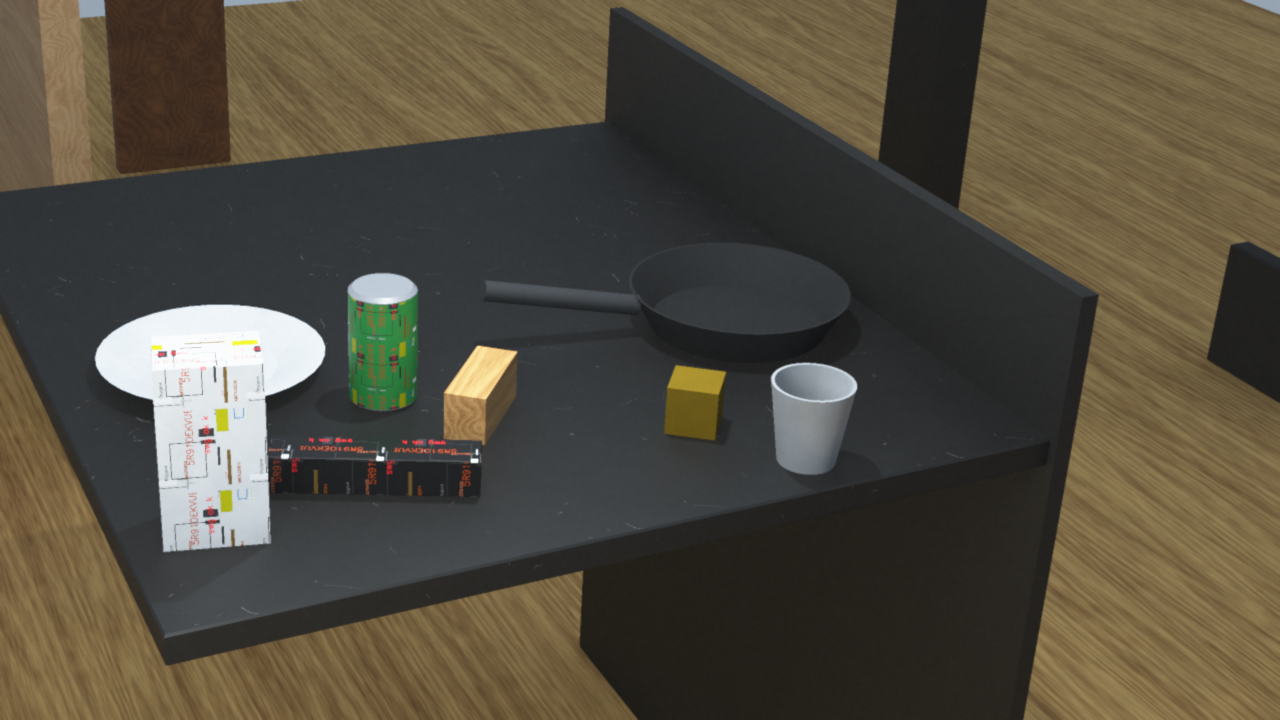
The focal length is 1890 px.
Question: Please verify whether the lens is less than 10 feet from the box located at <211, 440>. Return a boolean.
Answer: true

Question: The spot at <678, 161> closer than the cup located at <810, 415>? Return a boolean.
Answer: false

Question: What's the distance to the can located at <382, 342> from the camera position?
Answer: 5.9 feet

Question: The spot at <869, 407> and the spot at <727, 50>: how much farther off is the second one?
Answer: 13.5 feet

